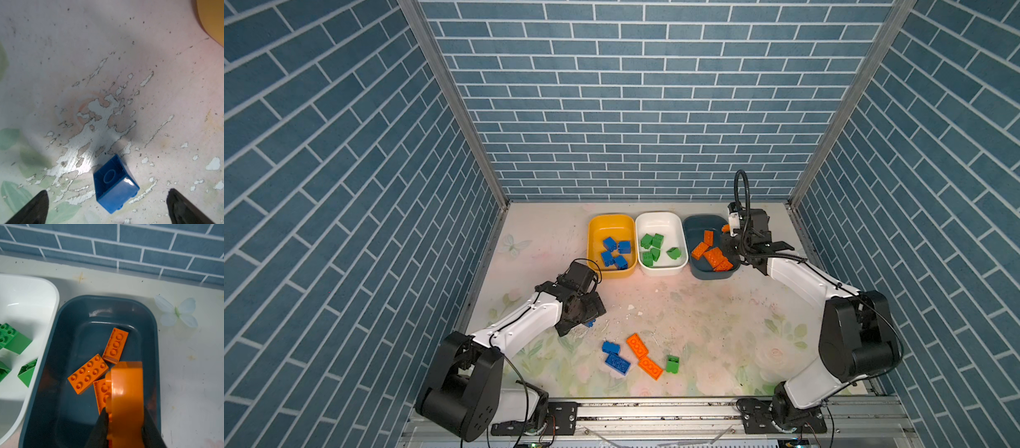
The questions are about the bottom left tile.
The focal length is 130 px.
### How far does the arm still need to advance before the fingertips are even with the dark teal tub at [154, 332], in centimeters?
12.6 cm in the pointing direction.

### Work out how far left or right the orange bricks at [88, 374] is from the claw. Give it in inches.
It's 2.2 in to the left.

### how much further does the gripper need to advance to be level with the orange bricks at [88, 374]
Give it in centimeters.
I'd say 10.7 cm.

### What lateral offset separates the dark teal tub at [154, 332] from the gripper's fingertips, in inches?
2.1 in to the right or so.

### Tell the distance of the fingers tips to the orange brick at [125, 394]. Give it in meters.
About 0.030 m straight-line.

